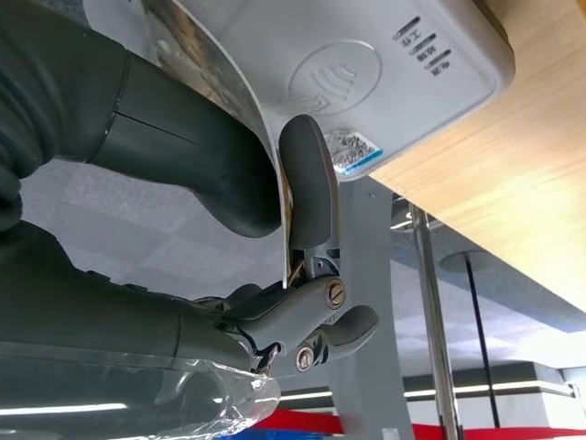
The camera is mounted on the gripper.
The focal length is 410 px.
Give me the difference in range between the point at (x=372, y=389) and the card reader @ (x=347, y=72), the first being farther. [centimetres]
By about 93.6 cm.
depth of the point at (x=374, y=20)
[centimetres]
It's about 12.2 cm away.
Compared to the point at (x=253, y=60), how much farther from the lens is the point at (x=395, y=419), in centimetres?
Just about 93.6 cm.
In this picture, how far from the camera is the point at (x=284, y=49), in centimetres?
Looks like 13.4 cm.
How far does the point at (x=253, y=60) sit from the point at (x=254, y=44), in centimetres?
Just about 0.6 cm.
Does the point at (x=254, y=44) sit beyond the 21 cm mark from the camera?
no
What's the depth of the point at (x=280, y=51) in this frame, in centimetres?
The depth is 13.4 cm.
